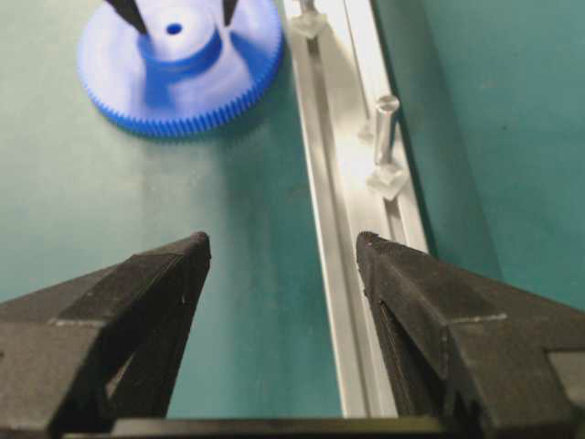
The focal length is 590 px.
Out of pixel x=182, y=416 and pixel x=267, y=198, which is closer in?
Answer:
pixel x=182, y=416
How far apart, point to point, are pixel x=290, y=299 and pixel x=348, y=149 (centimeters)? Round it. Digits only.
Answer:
10
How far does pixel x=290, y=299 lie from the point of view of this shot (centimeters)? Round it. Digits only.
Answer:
35
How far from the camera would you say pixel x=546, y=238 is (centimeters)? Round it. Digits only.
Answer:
35
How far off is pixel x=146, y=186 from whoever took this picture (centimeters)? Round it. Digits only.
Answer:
39
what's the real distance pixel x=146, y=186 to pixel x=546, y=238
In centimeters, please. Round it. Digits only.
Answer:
25
